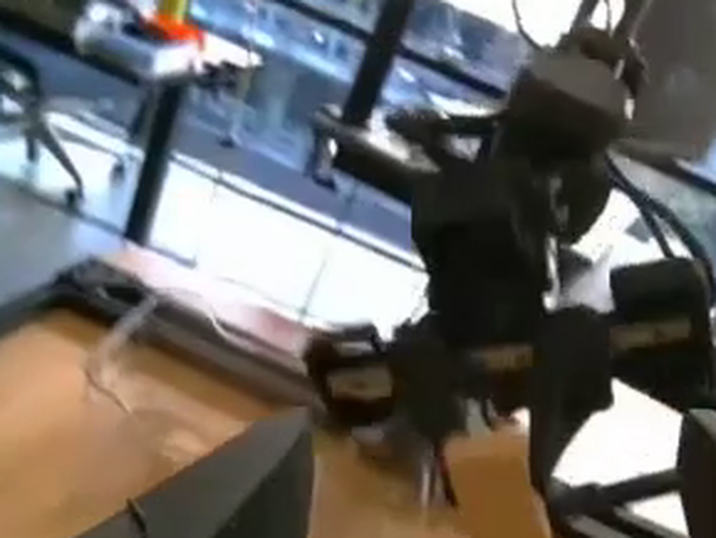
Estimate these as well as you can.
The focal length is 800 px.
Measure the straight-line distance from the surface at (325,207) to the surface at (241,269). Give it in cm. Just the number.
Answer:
75.9
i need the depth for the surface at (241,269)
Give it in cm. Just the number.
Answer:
286.2
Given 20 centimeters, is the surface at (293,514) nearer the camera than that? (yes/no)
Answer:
Yes
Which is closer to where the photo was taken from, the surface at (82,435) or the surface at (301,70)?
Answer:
surface at (82,435)
